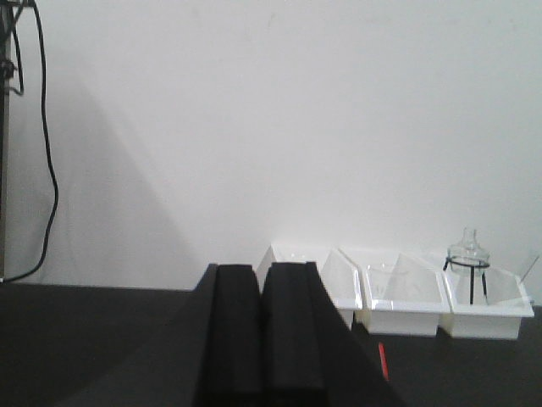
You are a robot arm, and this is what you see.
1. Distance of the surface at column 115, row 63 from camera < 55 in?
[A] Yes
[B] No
[A] Yes
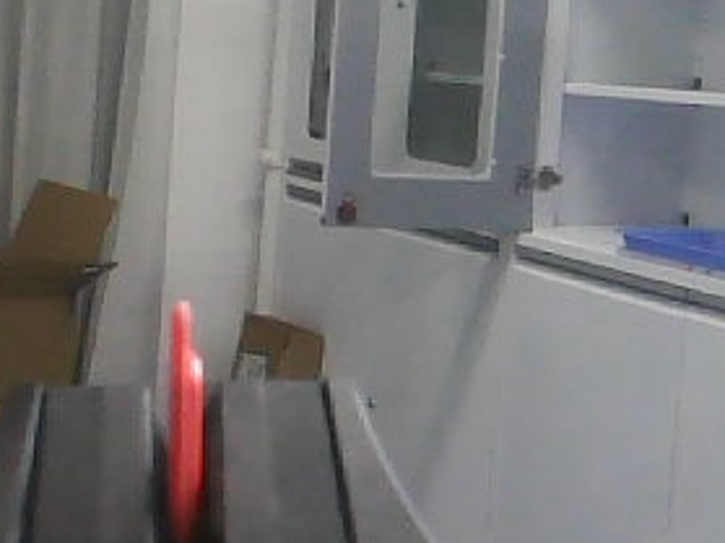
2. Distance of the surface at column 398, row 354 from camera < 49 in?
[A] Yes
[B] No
[B] No
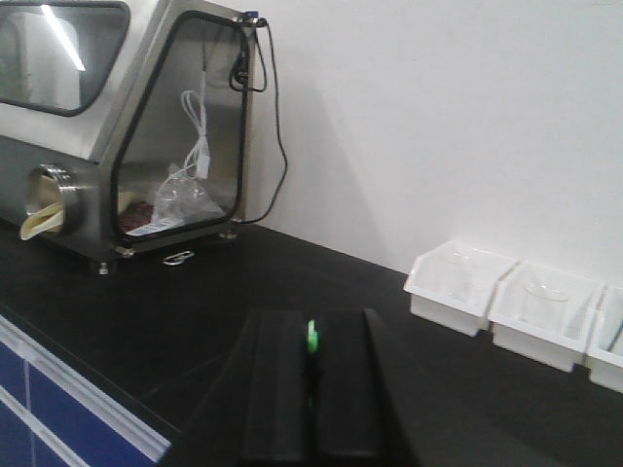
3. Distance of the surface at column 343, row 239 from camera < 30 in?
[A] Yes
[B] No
[B] No
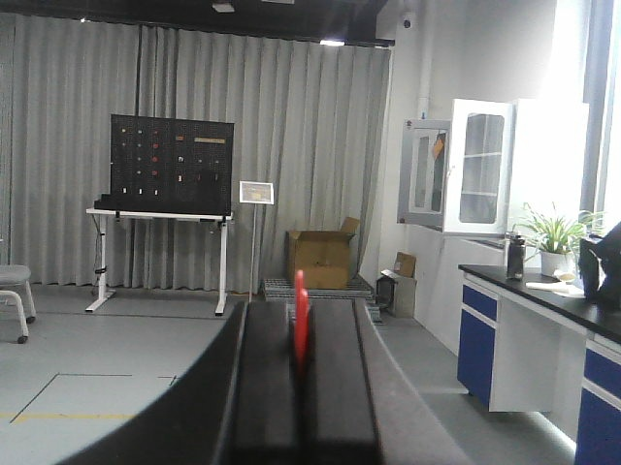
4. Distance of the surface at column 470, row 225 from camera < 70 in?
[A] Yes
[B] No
[B] No
